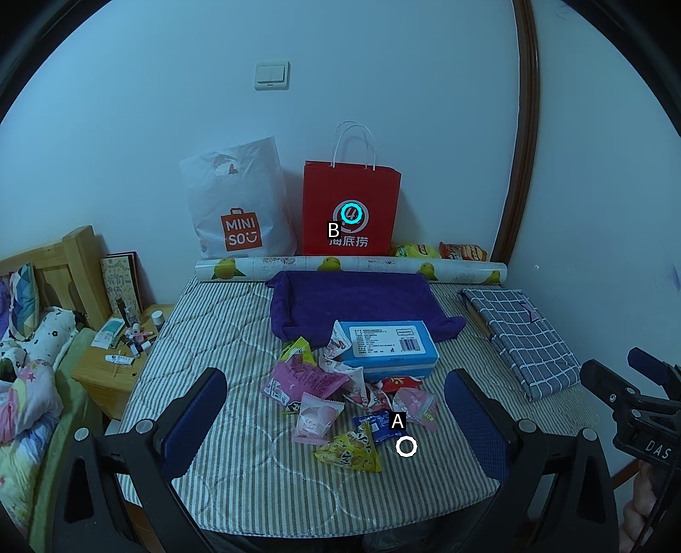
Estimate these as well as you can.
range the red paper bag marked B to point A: 50 cm
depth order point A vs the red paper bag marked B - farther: The red paper bag marked B
